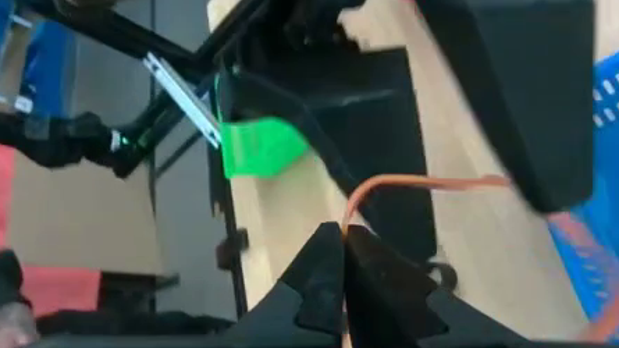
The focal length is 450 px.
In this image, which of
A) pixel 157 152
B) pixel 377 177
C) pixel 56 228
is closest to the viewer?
pixel 377 177

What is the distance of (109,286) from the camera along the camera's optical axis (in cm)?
214.9

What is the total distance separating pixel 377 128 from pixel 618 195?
0.21m

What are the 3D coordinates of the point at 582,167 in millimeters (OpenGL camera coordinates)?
(47, 1, -77)

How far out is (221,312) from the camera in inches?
73.58

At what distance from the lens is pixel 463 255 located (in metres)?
0.33

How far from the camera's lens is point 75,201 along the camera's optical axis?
89.11 inches

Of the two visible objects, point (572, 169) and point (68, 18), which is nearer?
point (572, 169)

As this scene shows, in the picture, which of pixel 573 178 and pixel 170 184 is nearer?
pixel 573 178

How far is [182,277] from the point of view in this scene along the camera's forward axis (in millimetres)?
2167

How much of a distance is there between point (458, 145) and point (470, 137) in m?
0.01

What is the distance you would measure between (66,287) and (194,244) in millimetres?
573

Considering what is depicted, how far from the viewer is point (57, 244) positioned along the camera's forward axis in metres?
2.03

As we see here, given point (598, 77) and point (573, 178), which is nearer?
point (573, 178)

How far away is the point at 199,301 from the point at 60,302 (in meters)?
0.58

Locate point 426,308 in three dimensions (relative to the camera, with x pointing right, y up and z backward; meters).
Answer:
(0.017, -0.020, -0.066)

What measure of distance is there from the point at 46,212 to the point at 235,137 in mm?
1996

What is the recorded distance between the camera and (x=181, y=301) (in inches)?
83.57

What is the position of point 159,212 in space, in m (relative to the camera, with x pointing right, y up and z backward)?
(-0.846, -0.215, -2.531)

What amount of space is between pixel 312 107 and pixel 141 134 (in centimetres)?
69.5

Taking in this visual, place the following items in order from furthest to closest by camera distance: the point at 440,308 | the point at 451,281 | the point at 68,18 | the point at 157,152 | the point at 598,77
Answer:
1. the point at 157,152
2. the point at 68,18
3. the point at 451,281
4. the point at 598,77
5. the point at 440,308

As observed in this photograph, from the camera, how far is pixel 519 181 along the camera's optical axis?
77 mm

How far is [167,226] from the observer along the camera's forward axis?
2.42 meters
